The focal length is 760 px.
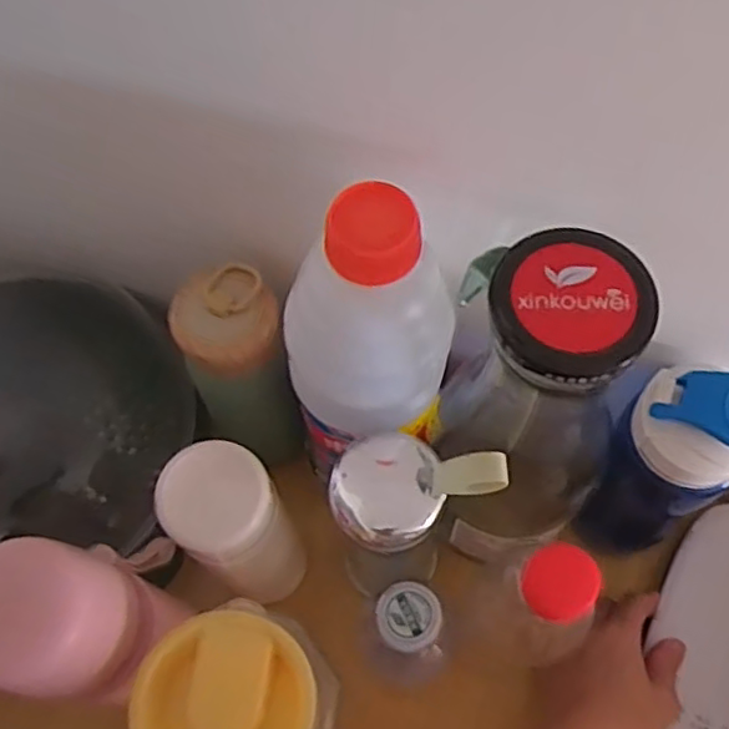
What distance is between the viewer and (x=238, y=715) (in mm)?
303

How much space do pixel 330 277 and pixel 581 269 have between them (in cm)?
10.6

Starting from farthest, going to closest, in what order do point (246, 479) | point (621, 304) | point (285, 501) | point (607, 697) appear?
point (285, 501), point (607, 697), point (246, 479), point (621, 304)

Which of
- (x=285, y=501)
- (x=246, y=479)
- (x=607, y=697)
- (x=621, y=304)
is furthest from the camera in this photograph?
(x=285, y=501)

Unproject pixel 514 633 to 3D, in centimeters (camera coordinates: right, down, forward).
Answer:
(10.4, 18.6, 50.9)

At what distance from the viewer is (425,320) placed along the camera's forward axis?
351 millimetres

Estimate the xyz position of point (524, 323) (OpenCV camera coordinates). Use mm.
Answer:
(62, -15, 290)

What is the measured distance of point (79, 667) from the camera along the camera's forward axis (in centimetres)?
29.8

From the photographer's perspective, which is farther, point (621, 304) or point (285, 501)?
point (285, 501)

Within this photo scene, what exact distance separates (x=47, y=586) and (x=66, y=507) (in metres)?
0.168

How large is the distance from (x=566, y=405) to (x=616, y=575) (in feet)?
0.784

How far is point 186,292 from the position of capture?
0.435 metres

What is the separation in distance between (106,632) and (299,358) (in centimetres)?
15.7

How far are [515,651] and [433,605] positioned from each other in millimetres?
174

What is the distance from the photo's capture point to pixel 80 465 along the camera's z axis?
0.449 m

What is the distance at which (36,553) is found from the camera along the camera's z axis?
0.301 m

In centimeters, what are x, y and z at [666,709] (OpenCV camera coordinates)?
(17.3, 19.8, 41.7)

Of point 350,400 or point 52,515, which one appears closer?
point 350,400

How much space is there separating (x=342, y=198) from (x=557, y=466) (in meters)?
0.181

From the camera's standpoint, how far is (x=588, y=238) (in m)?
0.309

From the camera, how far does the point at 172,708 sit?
1.017ft

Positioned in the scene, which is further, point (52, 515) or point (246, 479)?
point (52, 515)

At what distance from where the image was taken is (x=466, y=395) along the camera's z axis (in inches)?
15.47
